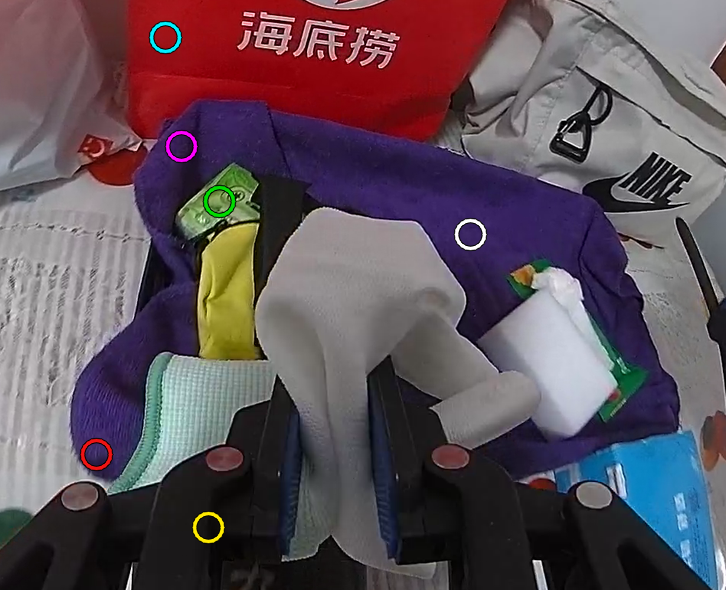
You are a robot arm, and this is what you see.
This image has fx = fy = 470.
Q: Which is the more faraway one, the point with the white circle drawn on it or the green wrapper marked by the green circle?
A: The point with the white circle drawn on it.
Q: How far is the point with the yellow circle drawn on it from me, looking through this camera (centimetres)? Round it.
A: Approximately 6 cm.
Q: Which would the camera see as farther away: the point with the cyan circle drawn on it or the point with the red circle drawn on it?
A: The point with the cyan circle drawn on it.
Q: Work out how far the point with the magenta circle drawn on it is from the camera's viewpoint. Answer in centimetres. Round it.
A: Approximately 24 cm.
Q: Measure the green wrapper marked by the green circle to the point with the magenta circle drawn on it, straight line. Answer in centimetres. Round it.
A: Approximately 4 cm.
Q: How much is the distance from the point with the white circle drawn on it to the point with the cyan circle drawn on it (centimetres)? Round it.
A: Approximately 24 cm.
